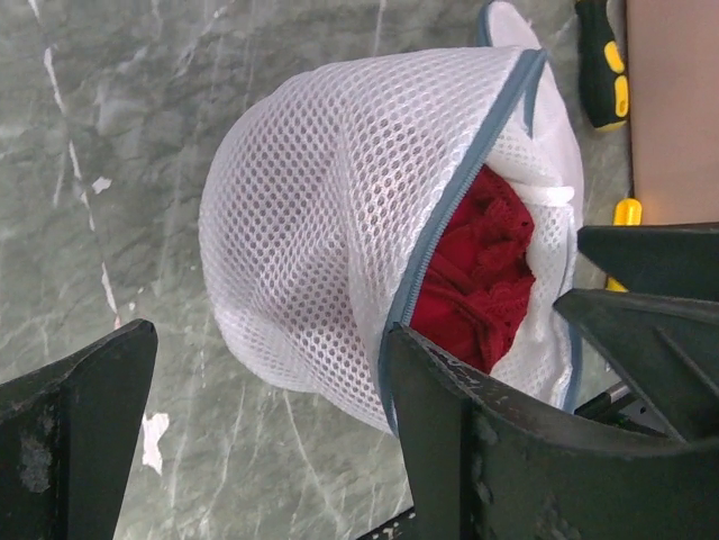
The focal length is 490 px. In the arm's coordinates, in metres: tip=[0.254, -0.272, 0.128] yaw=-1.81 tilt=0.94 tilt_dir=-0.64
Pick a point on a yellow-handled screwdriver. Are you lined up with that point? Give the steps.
Yellow-handled screwdriver: pixel (603, 79)
Spot straight below the gripper: (172, 295)
Error right in the image ≈ 0.311 m
Error up in the image ≈ 0.154 m
Image right, in the arm's axes = (cos(yaw), sin(yaw)) = (cos(-1.81), sin(-1.81)) = (-0.237, -0.972)
Image up, in the arm's axes = (-sin(yaw), cos(yaw)) = (0.972, -0.237)
Move = error right * image right + error up * image up = 0.311 * (-0.237, -0.972) + 0.154 * (0.972, -0.237) = (0.076, -0.339) m
Target = tip + move = (0.254, -0.272) + (0.076, -0.339) = (0.330, -0.611) m
Distance to move = sqrt(0.076^2 + (-0.339)^2) = 0.347 m
Lined up (within 0.02 m)? 0.347 >= 0.02, so no
